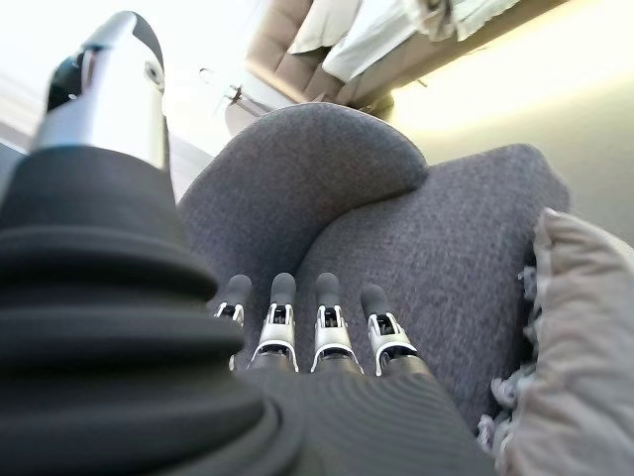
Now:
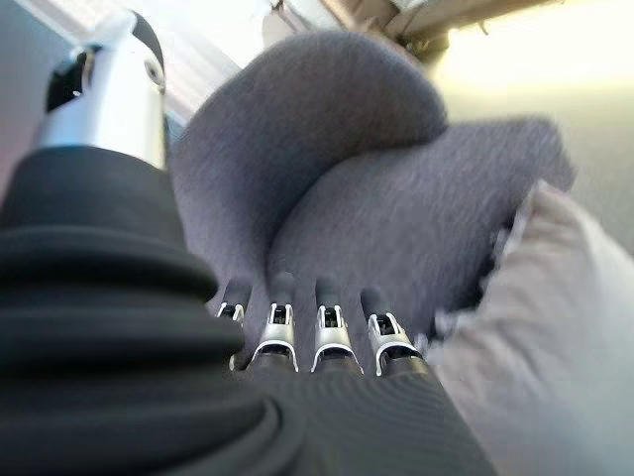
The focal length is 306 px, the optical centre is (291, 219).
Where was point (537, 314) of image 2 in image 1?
[606, 358]
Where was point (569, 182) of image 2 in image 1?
[568, 203]
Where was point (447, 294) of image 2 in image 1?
[495, 355]
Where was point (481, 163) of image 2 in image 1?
[479, 201]
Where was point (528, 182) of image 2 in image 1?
[533, 212]
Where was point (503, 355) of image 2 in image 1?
[588, 418]
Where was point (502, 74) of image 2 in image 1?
[454, 116]
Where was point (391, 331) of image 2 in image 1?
on the gripper
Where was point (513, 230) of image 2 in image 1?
[539, 265]
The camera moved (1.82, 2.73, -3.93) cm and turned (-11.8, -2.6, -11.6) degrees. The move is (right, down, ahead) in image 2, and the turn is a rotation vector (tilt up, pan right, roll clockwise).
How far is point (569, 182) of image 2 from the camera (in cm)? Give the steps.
Same point in image 1: (568, 203)
Lens distortion: too large to triangulate
Depth by eye ≈ 52.4 cm
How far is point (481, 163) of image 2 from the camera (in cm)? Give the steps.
Same point in image 1: (479, 201)
Lens distortion: small
With the camera's turn undone = (479, 201) rotated by (11.8, 2.6, 11.6) degrees = (509, 177)
Parallax in x = 509 − 481 = 28 px
Pixels from centre = 509 − 291 = 218 px
Depth = (focal length × move right − pixels from centre × move ahead) / parallax = (306 × 1.82 − 218 × (-3.93)) / 28 = (556.92 − (-856.74)) / 28 = 1413.66 / 28 = 50.5 cm
